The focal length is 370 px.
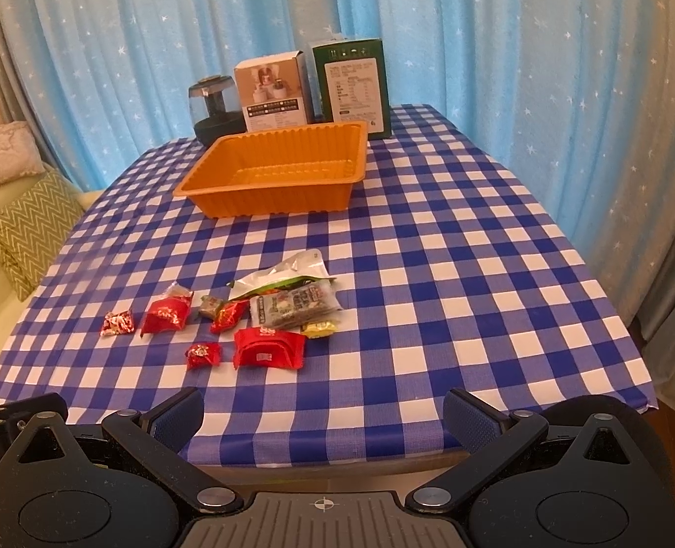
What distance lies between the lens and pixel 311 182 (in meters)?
0.453

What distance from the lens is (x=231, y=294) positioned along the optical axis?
0.369m

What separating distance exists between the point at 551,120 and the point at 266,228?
83.1 cm

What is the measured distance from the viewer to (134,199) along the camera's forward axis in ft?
2.126

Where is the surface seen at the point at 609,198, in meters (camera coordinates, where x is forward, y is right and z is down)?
(0.960, 0.904, -0.270)

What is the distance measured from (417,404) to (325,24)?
2.870 feet

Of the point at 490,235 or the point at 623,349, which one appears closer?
the point at 623,349

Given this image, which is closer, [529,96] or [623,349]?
[623,349]

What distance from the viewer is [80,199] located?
1.241m

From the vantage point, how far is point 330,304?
1.137 feet

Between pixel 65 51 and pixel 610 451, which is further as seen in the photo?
pixel 65 51

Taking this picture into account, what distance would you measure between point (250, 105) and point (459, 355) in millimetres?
660

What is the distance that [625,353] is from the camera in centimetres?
26.8

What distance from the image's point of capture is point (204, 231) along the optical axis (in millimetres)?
515

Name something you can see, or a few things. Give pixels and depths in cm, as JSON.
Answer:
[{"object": "grey printed packet", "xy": [298, 304], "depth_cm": 34.7}]

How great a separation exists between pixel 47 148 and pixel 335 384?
1.709 m

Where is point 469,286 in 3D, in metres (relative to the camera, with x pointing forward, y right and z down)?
(0.367, 0.137, 0.011)

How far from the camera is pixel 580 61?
0.680m
